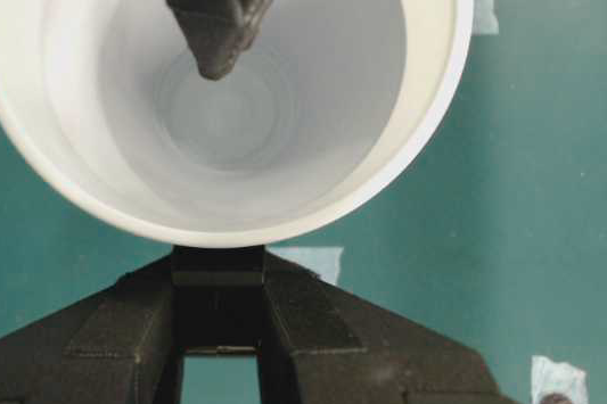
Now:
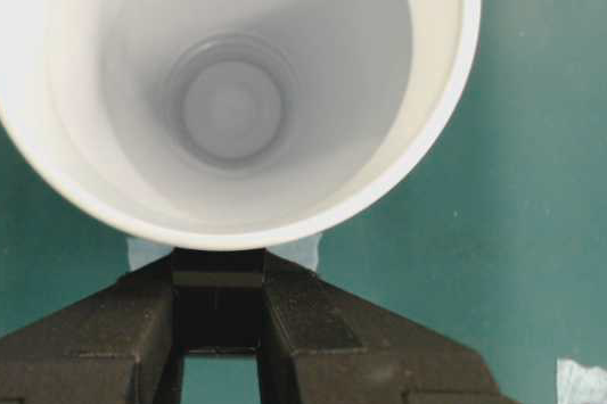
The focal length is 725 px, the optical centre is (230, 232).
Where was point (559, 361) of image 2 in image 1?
[534, 357]
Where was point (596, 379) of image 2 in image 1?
[564, 372]
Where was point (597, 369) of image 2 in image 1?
[565, 364]
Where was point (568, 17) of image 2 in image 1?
[549, 68]
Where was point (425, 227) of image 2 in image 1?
[425, 244]
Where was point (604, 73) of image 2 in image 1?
[577, 116]
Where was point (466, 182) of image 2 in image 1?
[460, 207]
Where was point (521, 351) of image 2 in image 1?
[502, 348]
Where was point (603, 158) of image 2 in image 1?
[574, 189]
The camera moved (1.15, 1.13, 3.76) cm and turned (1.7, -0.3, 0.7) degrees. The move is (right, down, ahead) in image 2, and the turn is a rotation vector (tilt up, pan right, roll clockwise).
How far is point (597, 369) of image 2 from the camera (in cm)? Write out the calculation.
Match in image 1: (565, 364)
Lens distortion: small
Without the rotation = (565, 364) rotated by (-1.7, 0.3, -0.7) degrees = (573, 383)
Parallax in x = 573 - 597 = -24 px
Pixels from centre = 573 - 230 = 343 px
Depth = (focal length * move right - pixels from centre * move ahead) / parallax = (725 * 1.15 - 343 * 3.76) / (-24) = (833.75 - 1289.68) / (-24) = -455.93 / (-24) = 19.0 cm
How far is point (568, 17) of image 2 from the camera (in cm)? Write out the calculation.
Match in image 1: (549, 68)
Lens distortion: small
Without the rotation = (549, 68) rotated by (-1.7, 0.3, -0.7) degrees = (550, 86)
Parallax in y = 86 - 17 = 69 px
Pixels from centre = 86 - 232 = -146 px
Depth = (focal length * move down - pixels from centre * move ahead) / parallax = (725 * 1.13 - (-146) * 3.76) / 69 = (819.25 - (-548.96)) / 69 = 1368.21 / 69 = 19.8 cm
